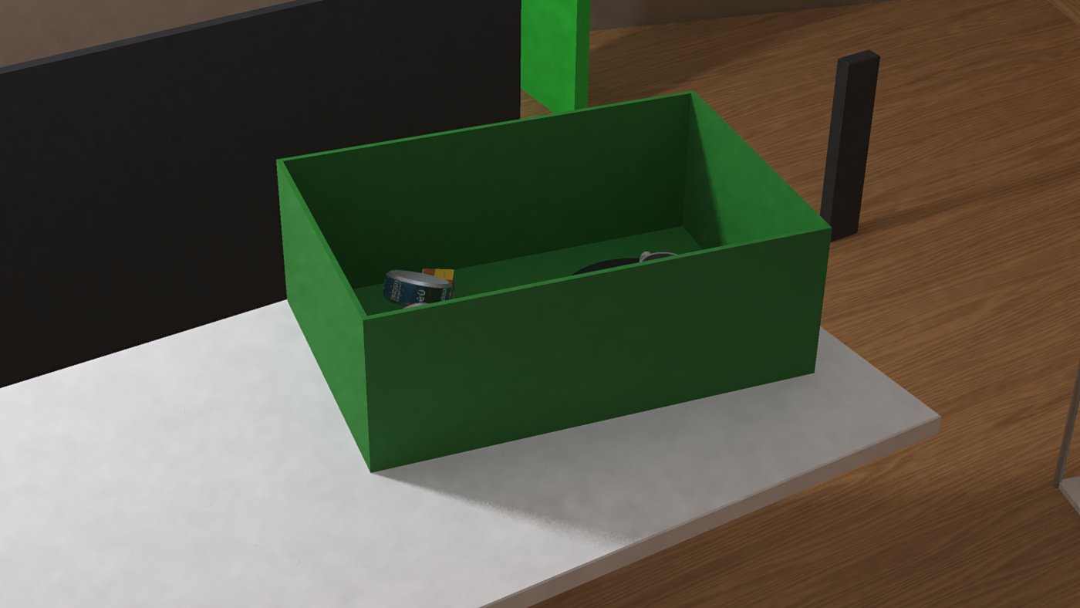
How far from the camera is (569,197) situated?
251.0cm

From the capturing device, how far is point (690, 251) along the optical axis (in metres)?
2.55

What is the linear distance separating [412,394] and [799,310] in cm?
51.2

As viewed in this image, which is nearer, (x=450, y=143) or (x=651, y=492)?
(x=651, y=492)

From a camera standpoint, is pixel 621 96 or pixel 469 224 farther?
pixel 621 96

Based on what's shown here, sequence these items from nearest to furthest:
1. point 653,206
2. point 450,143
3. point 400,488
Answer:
point 400,488 < point 450,143 < point 653,206

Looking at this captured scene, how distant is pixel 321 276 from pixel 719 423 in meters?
0.53

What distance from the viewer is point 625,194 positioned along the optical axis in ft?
8.34

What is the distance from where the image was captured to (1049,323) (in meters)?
4.08

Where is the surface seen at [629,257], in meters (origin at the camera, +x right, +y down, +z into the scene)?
(0.127, -0.067, 2.536)

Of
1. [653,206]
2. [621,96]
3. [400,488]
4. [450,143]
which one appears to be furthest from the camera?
[621,96]

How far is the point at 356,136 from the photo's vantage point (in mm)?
2819

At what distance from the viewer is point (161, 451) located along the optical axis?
2.15 metres

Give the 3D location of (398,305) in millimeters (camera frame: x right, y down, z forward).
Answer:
(-193, 3, 2423)

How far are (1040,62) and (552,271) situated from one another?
10.419ft

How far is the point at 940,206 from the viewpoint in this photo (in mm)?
4529

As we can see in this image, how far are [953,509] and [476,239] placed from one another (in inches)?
57.71

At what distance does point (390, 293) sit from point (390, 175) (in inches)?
8.15

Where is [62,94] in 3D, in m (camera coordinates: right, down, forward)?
(-0.675, -0.296, 2.509)

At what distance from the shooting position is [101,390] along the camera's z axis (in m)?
2.26

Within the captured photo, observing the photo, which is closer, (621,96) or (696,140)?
(696,140)

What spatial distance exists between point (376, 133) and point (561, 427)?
2.693ft

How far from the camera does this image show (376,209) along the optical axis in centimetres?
240.2
